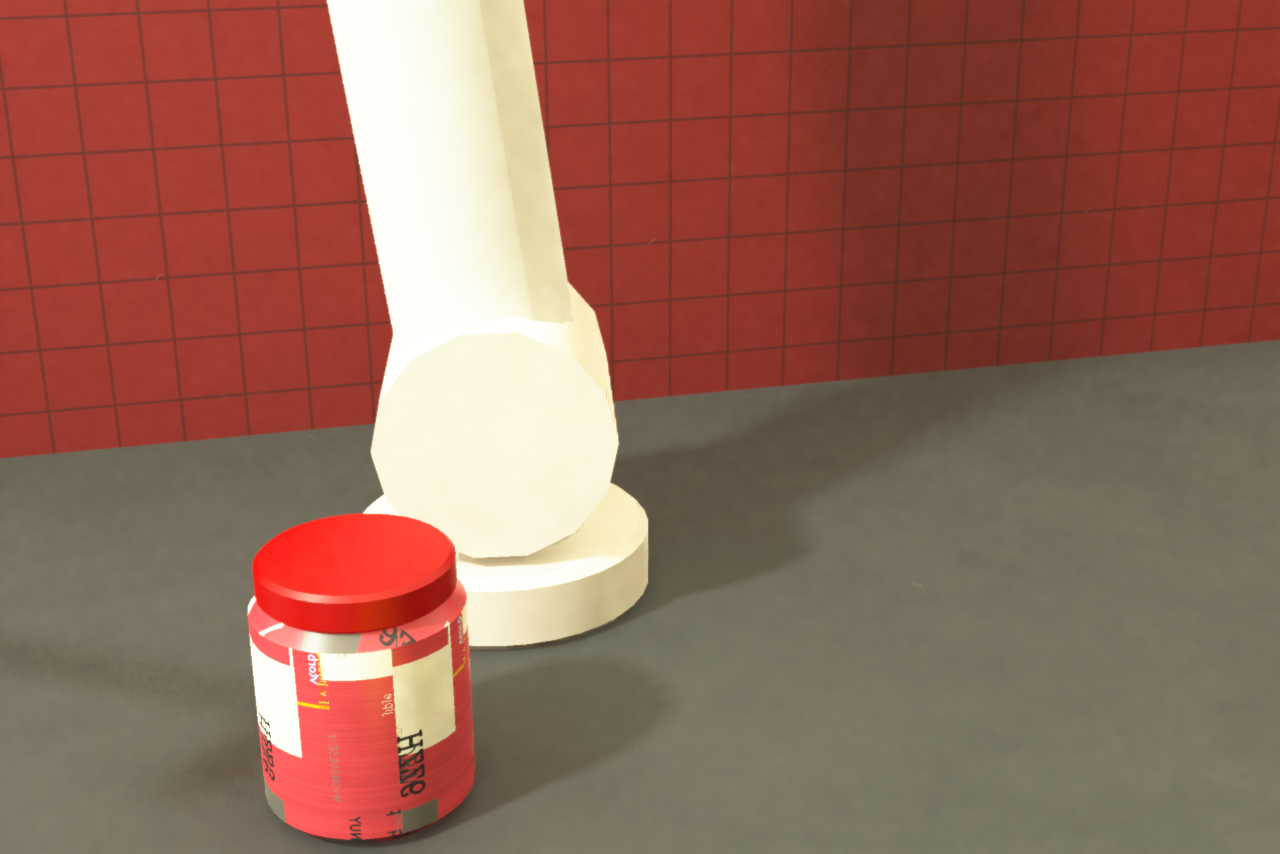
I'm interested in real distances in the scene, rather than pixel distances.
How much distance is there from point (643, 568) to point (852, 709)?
0.134 m

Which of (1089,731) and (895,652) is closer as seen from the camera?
(1089,731)

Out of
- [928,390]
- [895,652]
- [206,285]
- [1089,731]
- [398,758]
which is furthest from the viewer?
[928,390]

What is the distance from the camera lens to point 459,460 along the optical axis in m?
0.749

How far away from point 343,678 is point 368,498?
0.331 metres

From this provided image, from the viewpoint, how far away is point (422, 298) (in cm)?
74.5

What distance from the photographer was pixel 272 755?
2.080 ft

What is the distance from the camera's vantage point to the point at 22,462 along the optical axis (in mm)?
981

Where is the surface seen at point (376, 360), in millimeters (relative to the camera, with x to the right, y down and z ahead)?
(-155, -39, 1020)

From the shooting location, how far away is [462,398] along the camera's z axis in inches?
29.07

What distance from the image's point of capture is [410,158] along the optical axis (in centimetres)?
71.9

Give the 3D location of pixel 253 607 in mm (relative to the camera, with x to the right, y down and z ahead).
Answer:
(-140, 66, 631)

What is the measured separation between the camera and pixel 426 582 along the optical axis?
61.2 cm

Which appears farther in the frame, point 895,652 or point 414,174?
point 895,652

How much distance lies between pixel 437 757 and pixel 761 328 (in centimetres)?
49.8

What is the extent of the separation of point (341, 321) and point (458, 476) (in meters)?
0.284

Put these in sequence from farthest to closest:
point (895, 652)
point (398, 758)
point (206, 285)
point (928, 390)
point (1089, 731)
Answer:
1. point (928, 390)
2. point (206, 285)
3. point (895, 652)
4. point (1089, 731)
5. point (398, 758)

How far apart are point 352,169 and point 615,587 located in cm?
32.5

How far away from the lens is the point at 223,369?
39.36 inches

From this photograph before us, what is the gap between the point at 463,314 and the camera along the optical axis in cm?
74.3

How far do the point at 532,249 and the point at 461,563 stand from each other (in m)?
0.144

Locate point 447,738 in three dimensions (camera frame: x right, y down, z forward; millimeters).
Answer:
(-70, 114, 635)

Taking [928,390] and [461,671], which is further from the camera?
[928,390]
